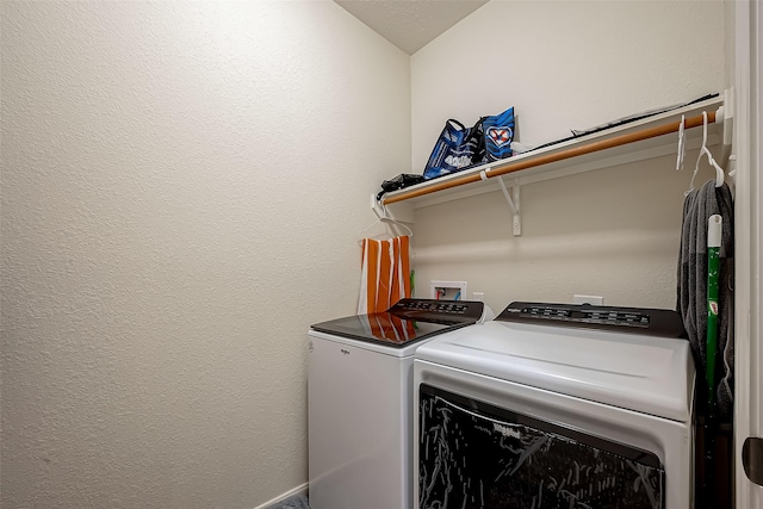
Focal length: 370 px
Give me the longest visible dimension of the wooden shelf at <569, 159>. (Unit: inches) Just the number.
58.7
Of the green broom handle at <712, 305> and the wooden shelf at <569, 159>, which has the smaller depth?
green broom handle
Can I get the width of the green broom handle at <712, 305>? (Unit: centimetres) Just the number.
2.6
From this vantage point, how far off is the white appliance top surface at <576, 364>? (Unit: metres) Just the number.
1.003
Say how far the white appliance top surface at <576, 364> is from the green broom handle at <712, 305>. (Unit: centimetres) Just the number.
42.1
